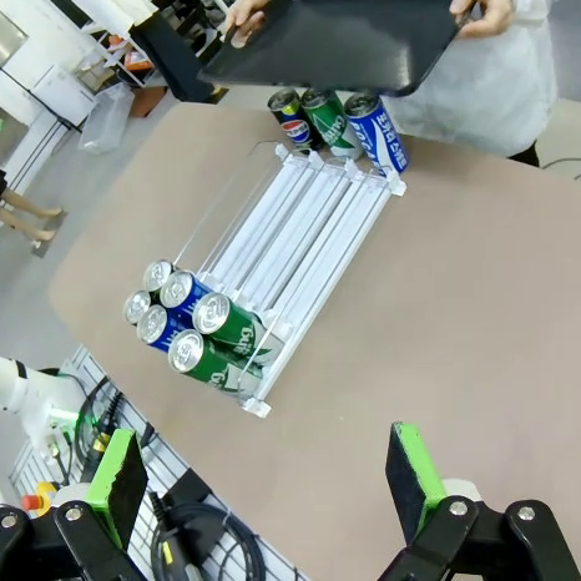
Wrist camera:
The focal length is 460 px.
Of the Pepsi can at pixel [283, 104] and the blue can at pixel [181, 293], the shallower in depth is the blue can.
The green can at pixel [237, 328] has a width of 4.8 centimetres.
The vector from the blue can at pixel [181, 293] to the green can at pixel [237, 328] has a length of 9.0 centimetres.
